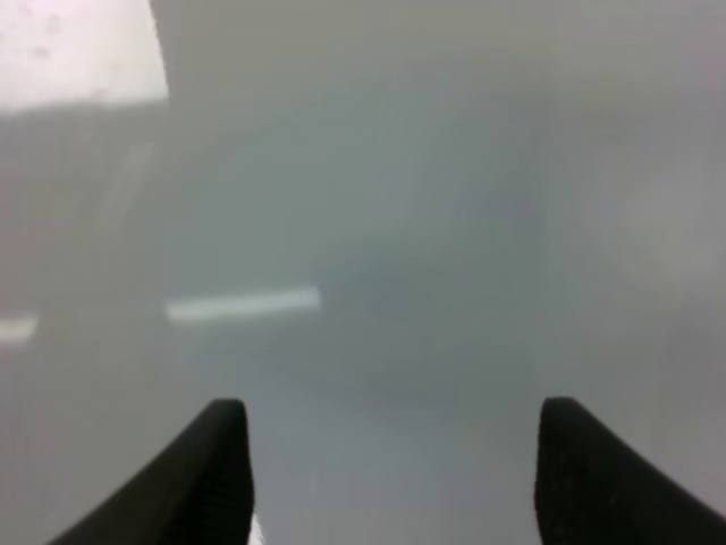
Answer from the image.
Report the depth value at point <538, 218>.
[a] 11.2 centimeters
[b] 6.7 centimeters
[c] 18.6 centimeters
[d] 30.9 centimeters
d
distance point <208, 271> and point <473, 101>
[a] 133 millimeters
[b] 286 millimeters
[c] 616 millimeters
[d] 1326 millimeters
a
